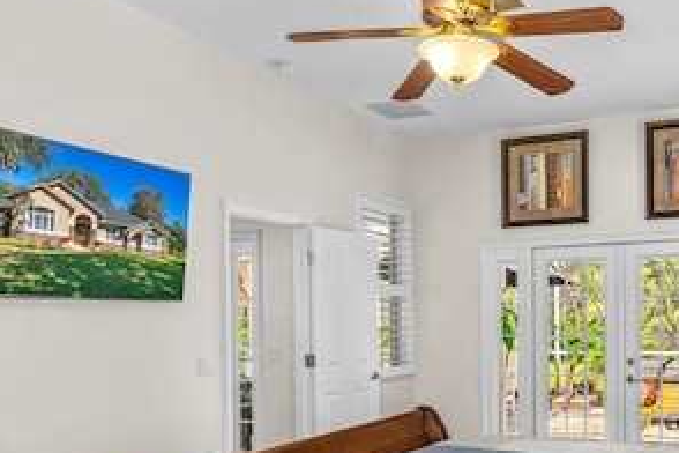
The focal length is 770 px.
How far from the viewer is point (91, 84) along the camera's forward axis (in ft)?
12.5

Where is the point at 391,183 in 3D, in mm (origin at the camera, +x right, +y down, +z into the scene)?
(416, -318, 5994)

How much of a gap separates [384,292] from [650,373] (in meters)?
2.06

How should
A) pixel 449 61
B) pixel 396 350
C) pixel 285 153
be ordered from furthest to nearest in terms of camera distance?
pixel 396 350 → pixel 285 153 → pixel 449 61

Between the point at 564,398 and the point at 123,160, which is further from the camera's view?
the point at 564,398

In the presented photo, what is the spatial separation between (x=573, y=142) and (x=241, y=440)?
11.0ft

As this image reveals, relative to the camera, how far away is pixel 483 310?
5.80 meters

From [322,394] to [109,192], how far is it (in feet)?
6.51

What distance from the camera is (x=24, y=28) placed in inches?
139

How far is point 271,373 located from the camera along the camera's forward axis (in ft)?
17.5

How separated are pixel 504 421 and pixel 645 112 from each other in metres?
2.51

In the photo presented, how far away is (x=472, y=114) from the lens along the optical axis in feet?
18.1

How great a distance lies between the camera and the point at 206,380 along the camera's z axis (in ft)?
13.9

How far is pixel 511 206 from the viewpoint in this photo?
579 centimetres

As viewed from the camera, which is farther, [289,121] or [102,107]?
[289,121]

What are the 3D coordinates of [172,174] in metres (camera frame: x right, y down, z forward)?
(-0.81, -0.24, 4.03)

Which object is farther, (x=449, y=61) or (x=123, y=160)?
(x=123, y=160)

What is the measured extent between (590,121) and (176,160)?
119 inches

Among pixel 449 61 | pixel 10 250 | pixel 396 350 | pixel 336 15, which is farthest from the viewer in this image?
pixel 396 350

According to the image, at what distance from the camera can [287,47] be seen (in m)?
4.45

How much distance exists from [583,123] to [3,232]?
3.95 meters

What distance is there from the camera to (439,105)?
209 inches

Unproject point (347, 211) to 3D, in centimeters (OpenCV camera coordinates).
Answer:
(7, -9, 549)
